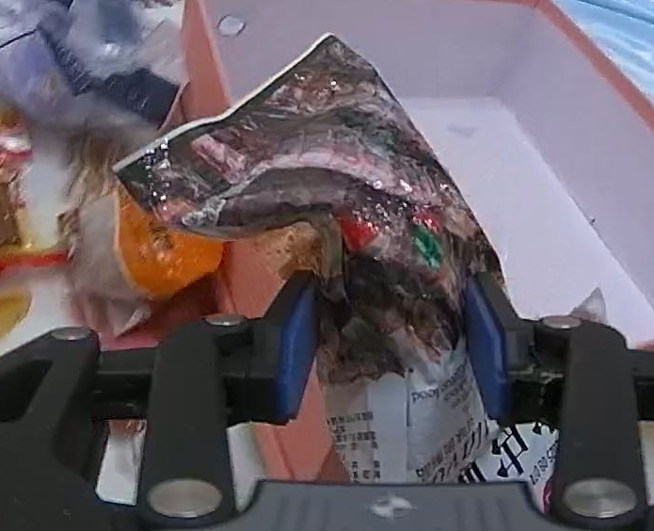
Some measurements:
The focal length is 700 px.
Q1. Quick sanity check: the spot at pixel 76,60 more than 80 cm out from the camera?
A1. no

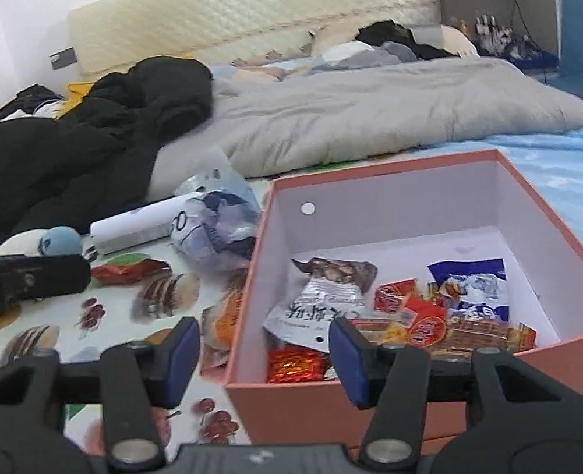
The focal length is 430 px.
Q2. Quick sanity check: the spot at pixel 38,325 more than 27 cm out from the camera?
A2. yes

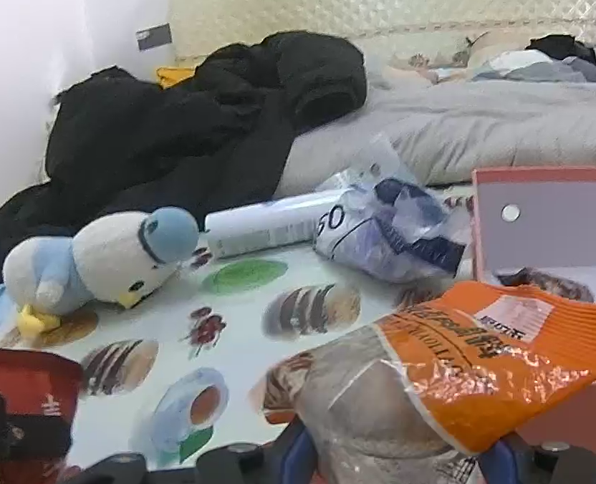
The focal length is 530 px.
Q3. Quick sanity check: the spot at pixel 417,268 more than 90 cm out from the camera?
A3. no

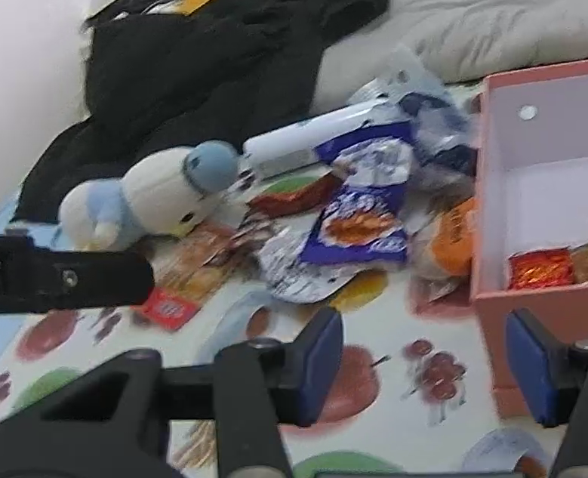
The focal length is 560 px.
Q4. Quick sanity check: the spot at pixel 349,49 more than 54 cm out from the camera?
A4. yes

